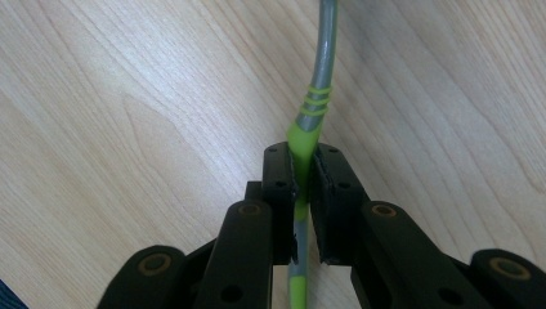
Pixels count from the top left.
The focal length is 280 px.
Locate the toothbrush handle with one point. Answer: 309,129
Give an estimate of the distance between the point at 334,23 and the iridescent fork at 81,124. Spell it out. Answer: not in the image
